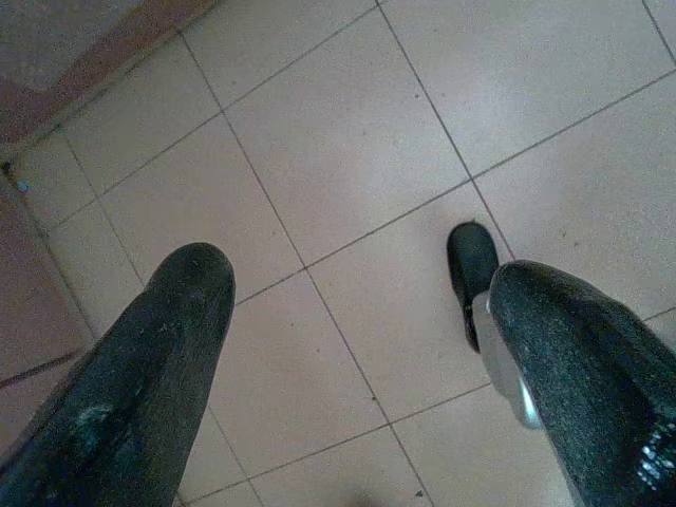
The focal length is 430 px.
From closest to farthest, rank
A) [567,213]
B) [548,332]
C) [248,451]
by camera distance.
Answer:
1. [548,332]
2. [567,213]
3. [248,451]

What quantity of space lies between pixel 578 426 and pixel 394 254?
0.599 metres

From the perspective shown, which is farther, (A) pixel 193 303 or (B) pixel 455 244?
(B) pixel 455 244

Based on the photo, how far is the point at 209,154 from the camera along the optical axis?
726 millimetres

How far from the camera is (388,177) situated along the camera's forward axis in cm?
65.4

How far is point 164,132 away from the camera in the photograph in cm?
74.4

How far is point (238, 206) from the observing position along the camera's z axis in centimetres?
72.4

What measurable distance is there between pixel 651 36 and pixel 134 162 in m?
0.826

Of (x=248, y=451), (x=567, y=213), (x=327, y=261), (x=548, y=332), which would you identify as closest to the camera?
(x=548, y=332)

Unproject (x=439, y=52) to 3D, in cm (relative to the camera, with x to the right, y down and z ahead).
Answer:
(14.9, -29.4, 61.4)

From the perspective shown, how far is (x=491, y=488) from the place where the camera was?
67.7 centimetres

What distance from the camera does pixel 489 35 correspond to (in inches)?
23.47

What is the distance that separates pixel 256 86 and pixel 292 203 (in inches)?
7.88

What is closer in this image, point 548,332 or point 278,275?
point 548,332

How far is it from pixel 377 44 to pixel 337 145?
16.0 cm

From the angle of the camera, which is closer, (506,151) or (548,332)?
(548,332)

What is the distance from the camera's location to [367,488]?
732 millimetres

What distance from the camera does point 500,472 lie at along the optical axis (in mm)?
670

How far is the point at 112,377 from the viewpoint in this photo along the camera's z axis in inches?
2.33

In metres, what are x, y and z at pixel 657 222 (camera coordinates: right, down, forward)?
(0.443, -0.043, 0.578)

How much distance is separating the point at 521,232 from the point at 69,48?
0.719 meters

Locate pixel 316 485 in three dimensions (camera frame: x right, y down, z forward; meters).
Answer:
(-0.040, 0.418, 0.756)

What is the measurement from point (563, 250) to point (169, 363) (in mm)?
649
